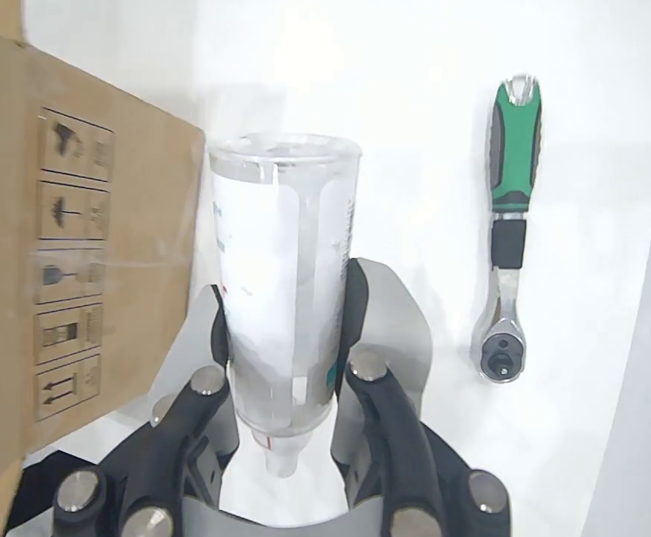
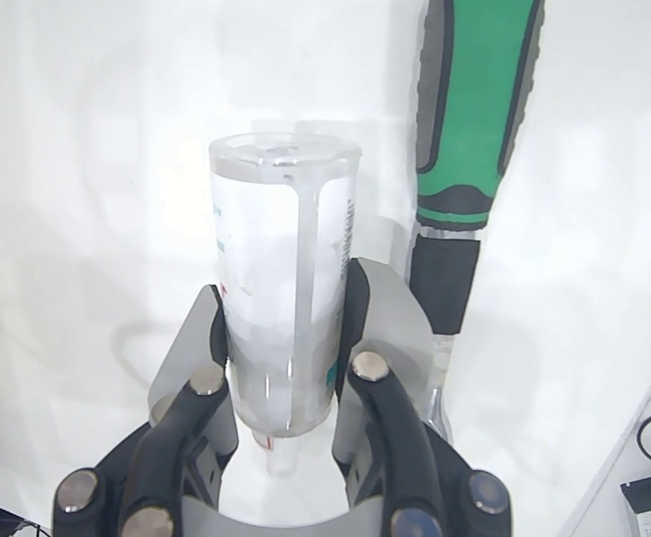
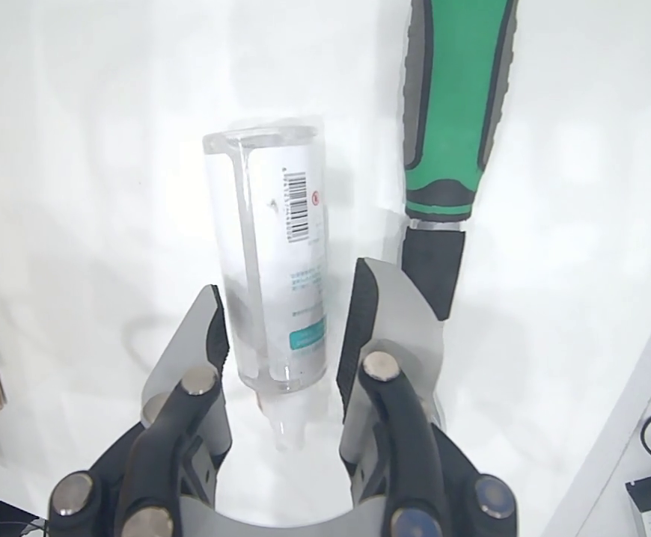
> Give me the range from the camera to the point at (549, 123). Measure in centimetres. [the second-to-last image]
11.6
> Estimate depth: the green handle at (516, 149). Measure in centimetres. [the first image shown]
23.9
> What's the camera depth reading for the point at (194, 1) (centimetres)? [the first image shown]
31.3
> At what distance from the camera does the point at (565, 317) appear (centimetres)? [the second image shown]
13.7
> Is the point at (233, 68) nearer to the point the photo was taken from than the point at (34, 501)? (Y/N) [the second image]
Y.
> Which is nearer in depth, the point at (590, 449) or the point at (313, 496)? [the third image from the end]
point at (590, 449)
